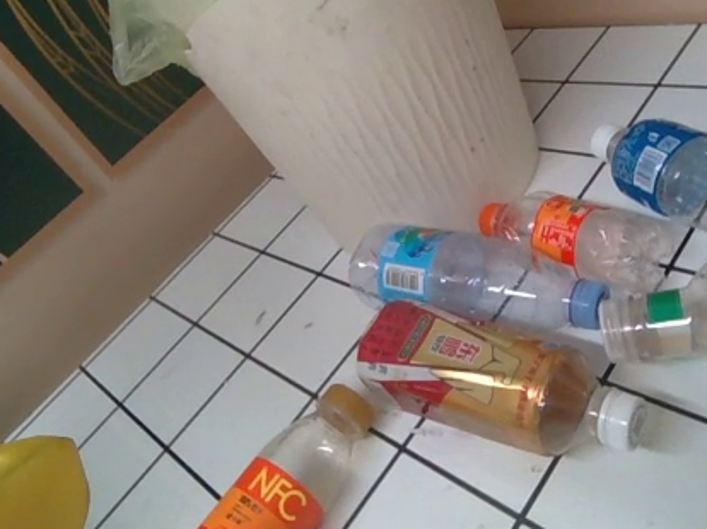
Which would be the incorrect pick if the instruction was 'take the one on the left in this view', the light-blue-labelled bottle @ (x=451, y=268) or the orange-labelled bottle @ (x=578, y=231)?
The orange-labelled bottle
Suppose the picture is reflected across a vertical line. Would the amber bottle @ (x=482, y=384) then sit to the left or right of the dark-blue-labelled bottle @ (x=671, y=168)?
Right
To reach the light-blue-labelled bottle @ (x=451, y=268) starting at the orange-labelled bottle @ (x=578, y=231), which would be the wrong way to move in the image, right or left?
Right
